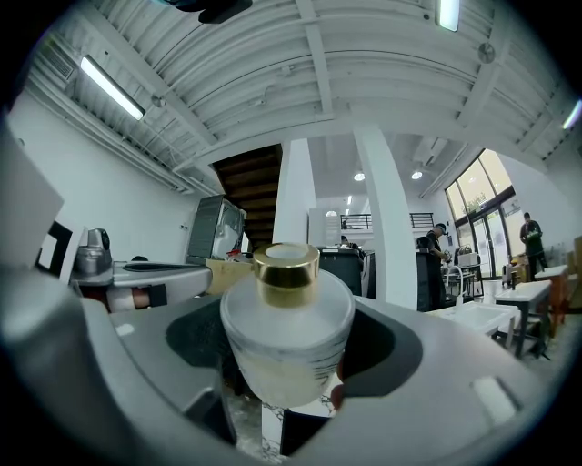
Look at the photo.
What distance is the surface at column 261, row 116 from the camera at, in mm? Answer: 1448 millimetres
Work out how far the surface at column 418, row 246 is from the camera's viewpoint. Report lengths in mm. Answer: 1214 millimetres
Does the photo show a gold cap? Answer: yes
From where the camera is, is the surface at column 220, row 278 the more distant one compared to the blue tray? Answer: not in view
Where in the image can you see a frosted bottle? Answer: column 285, row 332
